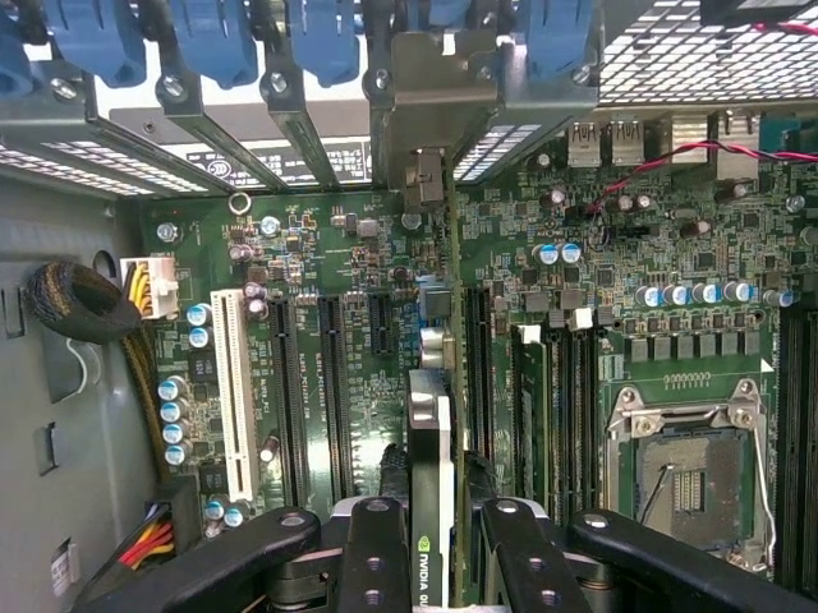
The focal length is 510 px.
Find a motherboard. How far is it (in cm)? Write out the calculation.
Location: (617, 356)
Edges: (157, 351), (778, 369)
Apparent size = √((778 − 157)² + (369 − 351)²) = 621 px
True size ≈ 27.4 cm
Distance = focal length × true size / apparent size = 510 × 27.4 / 621 = 22.5 cm
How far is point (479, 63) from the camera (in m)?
0.100
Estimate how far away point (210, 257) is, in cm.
20.7
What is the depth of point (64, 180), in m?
0.151
